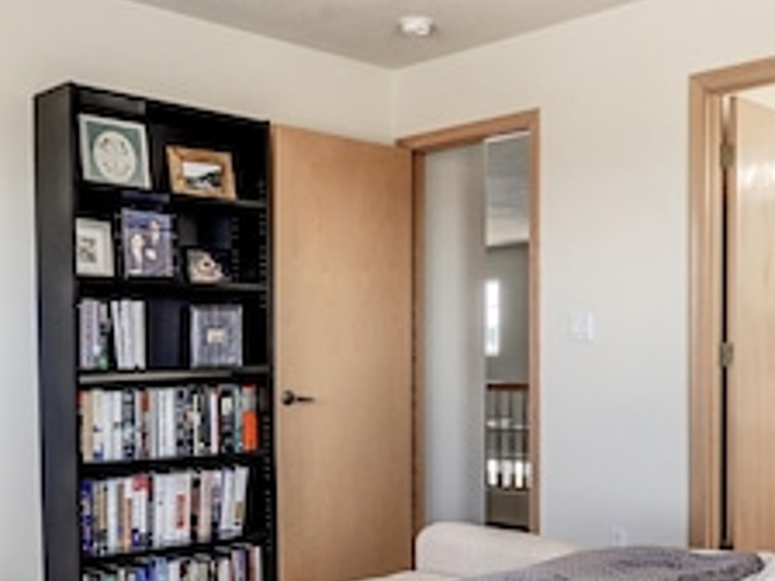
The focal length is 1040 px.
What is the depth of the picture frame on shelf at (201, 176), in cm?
410.4
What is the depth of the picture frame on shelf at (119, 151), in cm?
381.8
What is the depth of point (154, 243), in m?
3.949
